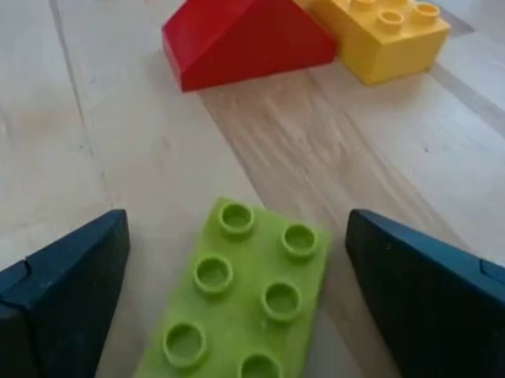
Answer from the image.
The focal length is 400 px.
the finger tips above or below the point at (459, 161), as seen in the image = below
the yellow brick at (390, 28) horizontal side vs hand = right
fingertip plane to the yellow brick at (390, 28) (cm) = 5.0
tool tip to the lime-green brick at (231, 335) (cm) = 3.3
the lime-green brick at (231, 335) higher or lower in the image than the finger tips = lower
